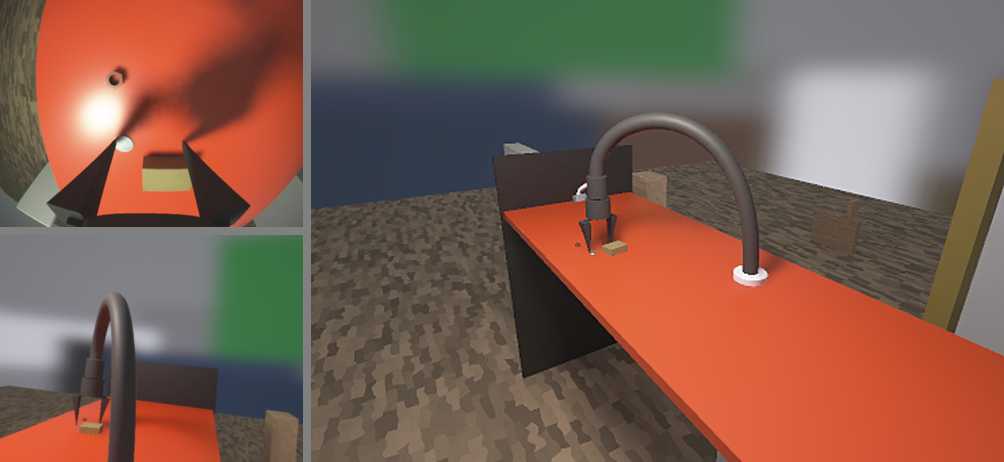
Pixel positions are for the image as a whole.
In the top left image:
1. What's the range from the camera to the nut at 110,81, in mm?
Maybe 128 mm.
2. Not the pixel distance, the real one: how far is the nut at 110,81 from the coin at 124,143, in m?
approx 0.07 m
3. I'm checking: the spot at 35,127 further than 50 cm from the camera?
yes
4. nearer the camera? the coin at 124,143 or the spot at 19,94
The coin at 124,143 sits closer.
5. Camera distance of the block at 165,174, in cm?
Somewhere near 15 cm.
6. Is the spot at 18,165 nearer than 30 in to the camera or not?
no
